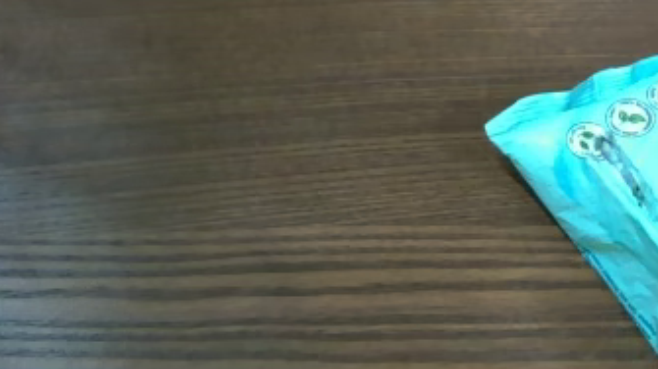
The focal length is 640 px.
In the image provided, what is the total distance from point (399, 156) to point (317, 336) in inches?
2.81

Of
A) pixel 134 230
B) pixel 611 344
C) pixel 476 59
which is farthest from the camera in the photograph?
pixel 476 59

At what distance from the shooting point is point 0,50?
0.25 meters

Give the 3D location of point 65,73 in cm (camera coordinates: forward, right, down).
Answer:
(24.8, -9.8, -4.2)

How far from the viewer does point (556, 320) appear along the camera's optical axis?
0.20 metres

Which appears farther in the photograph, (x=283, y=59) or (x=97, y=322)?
(x=283, y=59)

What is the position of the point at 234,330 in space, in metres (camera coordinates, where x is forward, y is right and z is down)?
(0.199, -0.029, 0.045)

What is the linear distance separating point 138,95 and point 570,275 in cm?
16.8

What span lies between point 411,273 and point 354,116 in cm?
6.4

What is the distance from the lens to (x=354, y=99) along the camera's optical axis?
9.50 inches

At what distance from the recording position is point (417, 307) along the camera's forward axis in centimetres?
20.2

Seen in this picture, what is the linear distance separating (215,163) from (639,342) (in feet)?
0.50

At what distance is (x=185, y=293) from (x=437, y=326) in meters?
0.08

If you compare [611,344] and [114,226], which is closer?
[611,344]

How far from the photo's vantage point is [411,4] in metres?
0.27

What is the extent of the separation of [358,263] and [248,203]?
4.3cm

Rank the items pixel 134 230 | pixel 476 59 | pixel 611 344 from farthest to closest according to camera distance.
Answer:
pixel 476 59 → pixel 134 230 → pixel 611 344

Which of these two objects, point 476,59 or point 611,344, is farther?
point 476,59

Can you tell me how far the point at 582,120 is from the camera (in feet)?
0.65

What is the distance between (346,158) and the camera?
0.23 meters

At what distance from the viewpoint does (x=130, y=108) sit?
240 mm

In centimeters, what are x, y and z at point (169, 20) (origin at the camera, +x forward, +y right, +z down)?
(26.1, -6.3, -6.6)

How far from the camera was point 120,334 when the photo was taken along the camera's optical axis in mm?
199
